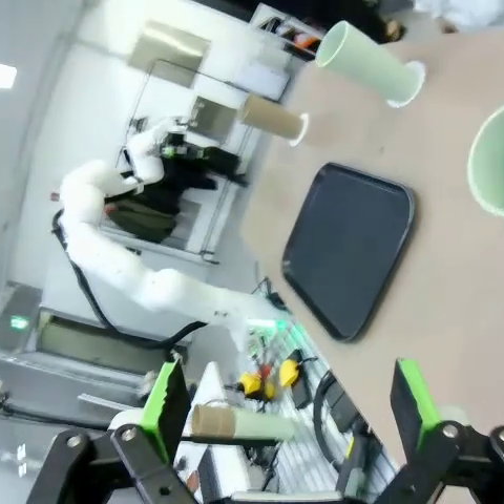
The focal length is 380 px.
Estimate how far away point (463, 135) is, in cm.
45.4
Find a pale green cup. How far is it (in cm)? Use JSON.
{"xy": [347, 51], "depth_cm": 49.7}
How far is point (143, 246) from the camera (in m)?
4.314
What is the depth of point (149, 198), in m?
3.927
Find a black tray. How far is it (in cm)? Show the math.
Pixel: (347, 242)
Opposite edges: (316, 315), (373, 177)
Size in pixels = √((373 - 316)² + (315 - 177)²) = 149 px
Real size ≈ 25.7 cm
Distance from the camera = focal length · real size / size in pixels = 380 · 25.7 / 149 = 65.5 cm
